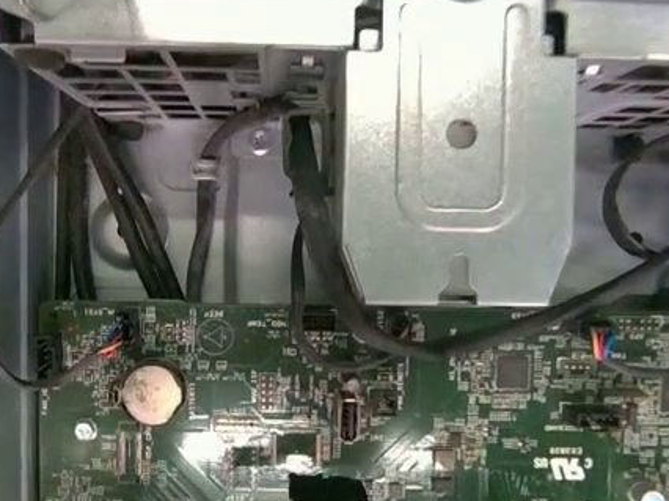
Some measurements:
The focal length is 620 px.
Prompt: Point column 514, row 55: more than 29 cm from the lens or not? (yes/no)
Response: no

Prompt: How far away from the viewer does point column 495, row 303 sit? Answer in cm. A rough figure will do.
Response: Roughly 13 cm.

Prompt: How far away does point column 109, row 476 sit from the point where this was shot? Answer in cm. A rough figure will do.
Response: Roughly 21 cm.

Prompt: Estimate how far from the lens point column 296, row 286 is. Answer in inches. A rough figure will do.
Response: The depth is 8 in.

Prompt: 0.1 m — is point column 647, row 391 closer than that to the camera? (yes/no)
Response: no

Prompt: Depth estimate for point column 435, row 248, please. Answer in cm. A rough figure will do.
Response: 13 cm or so.

